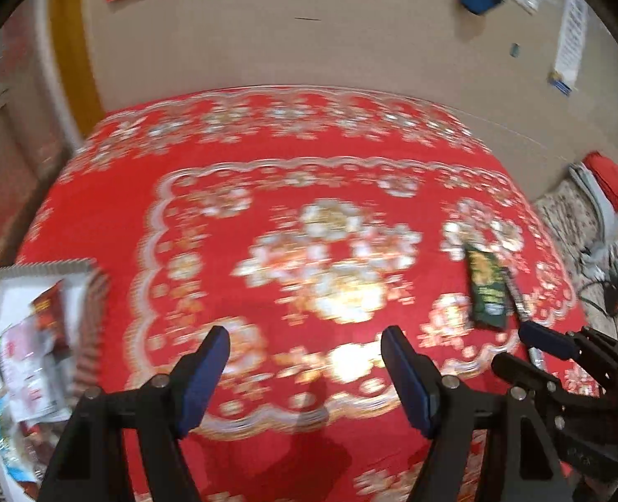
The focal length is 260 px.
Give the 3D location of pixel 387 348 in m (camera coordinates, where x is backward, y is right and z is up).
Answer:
(-0.100, 0.034, -0.042)

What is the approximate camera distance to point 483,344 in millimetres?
183

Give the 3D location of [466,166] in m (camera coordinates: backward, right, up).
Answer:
(-0.346, 0.260, 0.142)

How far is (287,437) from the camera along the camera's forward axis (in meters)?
0.136

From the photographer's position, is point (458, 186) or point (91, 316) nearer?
point (91, 316)

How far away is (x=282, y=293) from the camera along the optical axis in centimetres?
19.6

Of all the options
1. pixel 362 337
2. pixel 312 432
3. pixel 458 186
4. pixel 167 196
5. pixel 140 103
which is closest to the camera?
pixel 312 432

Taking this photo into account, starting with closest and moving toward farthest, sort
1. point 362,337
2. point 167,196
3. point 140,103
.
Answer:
point 362,337, point 167,196, point 140,103

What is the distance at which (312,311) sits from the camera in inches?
7.51

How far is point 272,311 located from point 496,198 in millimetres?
364

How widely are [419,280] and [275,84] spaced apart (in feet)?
1.556

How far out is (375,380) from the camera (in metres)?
0.164

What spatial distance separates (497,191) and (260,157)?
14.42 inches

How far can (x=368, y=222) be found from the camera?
0.813 feet

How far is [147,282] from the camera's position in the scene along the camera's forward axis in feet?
0.613

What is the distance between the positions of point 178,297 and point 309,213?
0.143 m

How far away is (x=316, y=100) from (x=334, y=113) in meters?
0.060

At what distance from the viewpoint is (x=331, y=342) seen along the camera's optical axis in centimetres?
17.8

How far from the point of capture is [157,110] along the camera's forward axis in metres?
0.375

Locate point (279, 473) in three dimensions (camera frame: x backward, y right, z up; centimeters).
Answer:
(-12.0, -1.8, -14.7)

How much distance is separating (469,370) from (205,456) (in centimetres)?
21.7

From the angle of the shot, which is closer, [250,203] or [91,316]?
[91,316]

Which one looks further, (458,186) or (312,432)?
(458,186)
